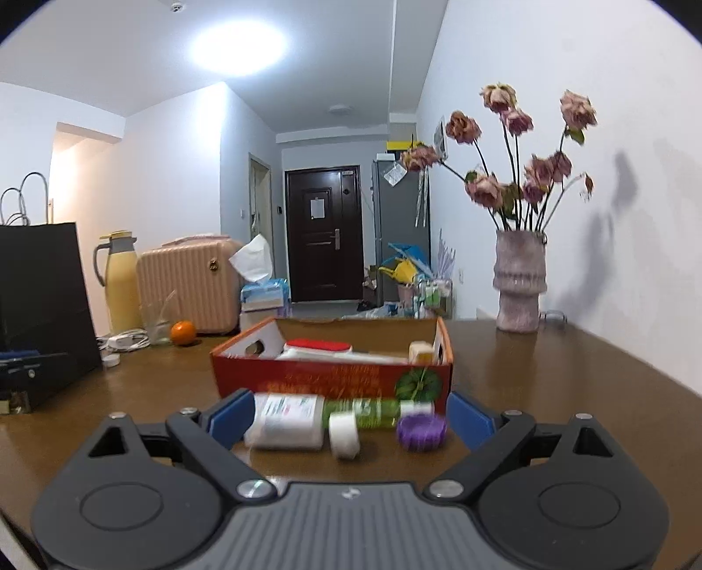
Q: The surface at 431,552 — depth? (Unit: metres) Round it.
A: It's about 0.04 metres away.
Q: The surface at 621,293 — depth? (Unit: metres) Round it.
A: It's about 0.53 metres away.
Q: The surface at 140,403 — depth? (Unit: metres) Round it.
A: It's about 0.41 metres away.
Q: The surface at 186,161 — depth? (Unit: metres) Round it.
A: It's about 2.63 metres away.
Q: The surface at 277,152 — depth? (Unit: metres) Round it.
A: It's about 4.40 metres away.
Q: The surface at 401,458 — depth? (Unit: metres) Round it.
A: It's about 0.31 metres away.
